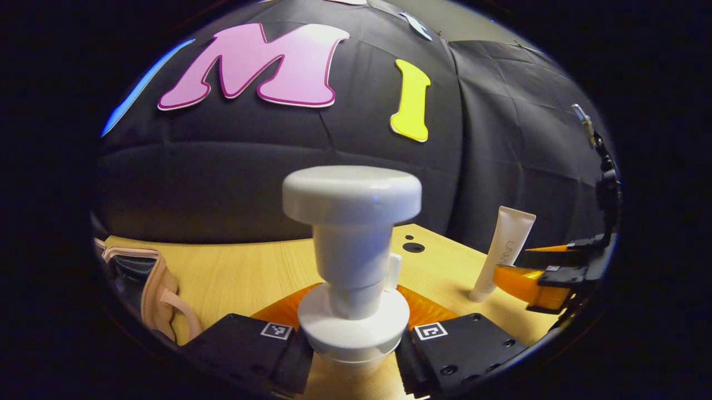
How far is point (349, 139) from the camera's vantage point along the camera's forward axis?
1.189ft

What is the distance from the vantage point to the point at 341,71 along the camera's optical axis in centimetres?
28.7

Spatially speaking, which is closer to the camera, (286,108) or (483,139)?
(286,108)

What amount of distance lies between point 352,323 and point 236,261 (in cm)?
33.2

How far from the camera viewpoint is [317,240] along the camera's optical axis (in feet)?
0.208

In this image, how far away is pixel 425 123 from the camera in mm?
451

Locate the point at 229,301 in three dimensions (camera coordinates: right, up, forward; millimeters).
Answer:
(-206, -175, 185)

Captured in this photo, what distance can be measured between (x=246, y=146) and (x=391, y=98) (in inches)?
13.91

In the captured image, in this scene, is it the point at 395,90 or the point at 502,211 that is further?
the point at 395,90

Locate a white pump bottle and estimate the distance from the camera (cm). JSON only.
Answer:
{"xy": [352, 233], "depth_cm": 5.6}

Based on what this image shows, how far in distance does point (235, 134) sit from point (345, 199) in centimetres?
32.7

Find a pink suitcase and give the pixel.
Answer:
[158,288]

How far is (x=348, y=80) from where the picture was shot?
0.303m

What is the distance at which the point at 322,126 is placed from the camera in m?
0.323

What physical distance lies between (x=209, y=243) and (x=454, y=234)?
33.34 inches

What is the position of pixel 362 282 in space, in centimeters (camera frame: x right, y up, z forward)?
(0.1, -3.5, 6.5)

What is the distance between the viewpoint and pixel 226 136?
23.7 centimetres

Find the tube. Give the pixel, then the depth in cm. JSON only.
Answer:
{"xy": [503, 250], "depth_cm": 18.4}

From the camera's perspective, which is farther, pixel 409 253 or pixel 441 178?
pixel 441 178

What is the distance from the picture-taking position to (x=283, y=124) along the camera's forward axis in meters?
0.283
